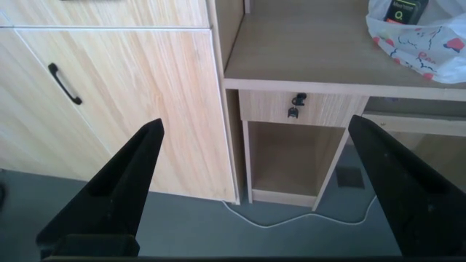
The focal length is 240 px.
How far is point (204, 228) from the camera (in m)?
0.943
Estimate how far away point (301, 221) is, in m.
0.953
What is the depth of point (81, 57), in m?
0.514
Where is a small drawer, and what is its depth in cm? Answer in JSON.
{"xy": [328, 110], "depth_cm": 54.0}
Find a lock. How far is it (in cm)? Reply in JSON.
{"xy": [293, 112], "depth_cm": 53.5}
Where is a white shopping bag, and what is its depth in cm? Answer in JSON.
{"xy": [424, 46], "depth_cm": 45.4}
